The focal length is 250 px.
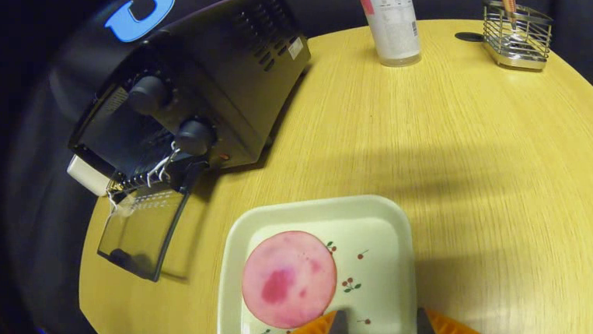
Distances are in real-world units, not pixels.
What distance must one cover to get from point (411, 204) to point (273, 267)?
4.93 inches

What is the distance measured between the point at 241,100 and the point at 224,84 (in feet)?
0.092

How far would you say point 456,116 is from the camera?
0.208 metres

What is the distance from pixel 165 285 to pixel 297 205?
0.222 metres

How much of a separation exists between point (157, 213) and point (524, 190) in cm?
44.2

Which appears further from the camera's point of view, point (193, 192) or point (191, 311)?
point (193, 192)

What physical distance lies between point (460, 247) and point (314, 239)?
0.111 m

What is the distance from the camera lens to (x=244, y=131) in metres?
0.245

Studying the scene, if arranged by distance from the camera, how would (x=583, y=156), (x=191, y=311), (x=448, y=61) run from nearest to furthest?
(x=583, y=156)
(x=191, y=311)
(x=448, y=61)

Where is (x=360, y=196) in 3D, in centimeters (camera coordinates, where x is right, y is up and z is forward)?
(4.7, -2.5, 18.5)

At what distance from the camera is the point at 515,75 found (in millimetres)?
212

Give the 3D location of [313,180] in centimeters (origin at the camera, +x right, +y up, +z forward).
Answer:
(1.6, -1.4, 23.6)

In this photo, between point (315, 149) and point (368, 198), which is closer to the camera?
point (368, 198)

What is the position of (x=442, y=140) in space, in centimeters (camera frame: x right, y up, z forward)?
(12.5, 3.2, 19.7)

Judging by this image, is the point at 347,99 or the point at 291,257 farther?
the point at 347,99

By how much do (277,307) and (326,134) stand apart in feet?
0.645

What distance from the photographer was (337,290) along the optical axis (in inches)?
6.22

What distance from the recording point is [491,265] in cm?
11.5

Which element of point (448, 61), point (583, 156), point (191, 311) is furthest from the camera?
point (448, 61)

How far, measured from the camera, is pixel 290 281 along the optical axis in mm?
179

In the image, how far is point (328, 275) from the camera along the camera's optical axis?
167 millimetres

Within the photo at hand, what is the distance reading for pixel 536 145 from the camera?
0.484 ft

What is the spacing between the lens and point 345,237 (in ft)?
0.597
